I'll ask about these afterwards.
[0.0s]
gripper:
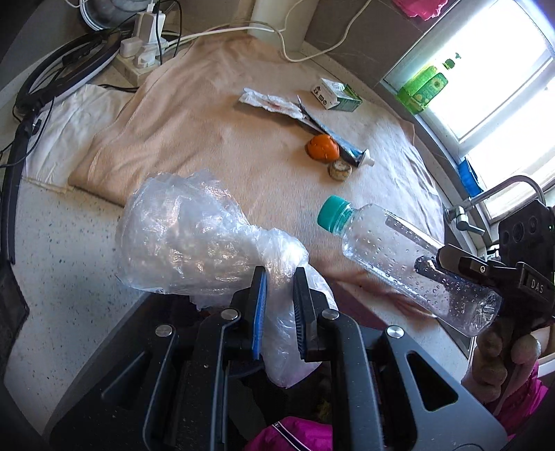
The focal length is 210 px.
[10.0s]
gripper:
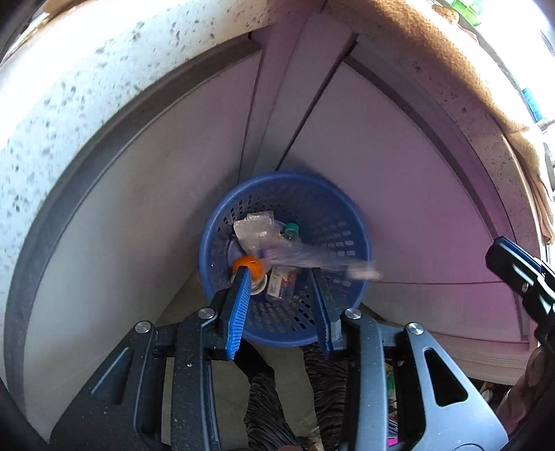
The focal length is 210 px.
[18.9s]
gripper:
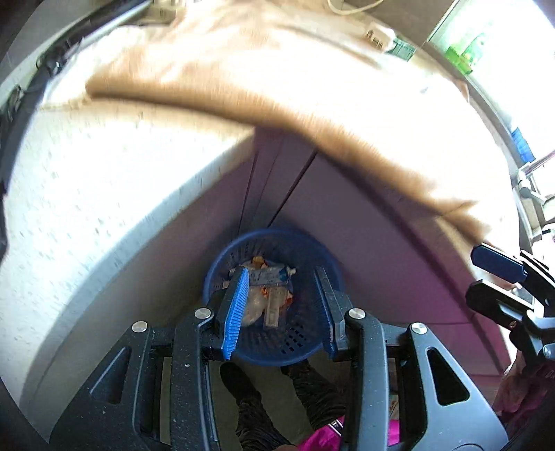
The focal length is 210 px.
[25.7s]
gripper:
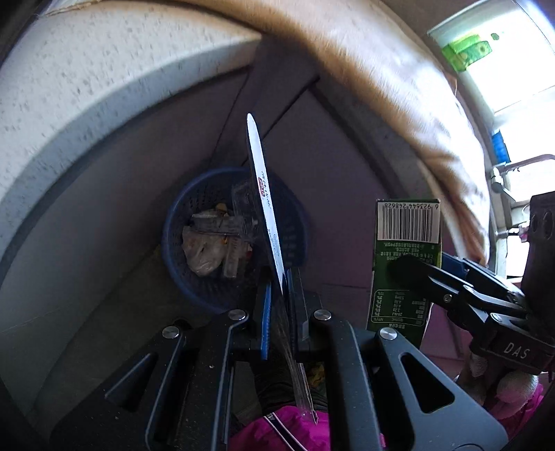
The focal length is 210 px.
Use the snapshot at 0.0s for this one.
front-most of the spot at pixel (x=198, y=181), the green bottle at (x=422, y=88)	the spot at pixel (x=198, y=181)
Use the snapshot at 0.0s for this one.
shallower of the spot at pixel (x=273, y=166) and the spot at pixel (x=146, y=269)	the spot at pixel (x=146, y=269)
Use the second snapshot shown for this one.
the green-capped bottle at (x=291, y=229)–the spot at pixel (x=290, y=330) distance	23.6 cm
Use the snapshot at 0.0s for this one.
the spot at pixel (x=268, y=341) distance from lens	11.0 cm
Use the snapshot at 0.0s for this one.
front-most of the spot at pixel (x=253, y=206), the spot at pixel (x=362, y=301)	the spot at pixel (x=253, y=206)
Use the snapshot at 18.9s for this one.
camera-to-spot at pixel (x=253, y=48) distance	15.7 cm
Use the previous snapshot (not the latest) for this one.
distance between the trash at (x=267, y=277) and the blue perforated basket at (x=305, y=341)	20.6 cm
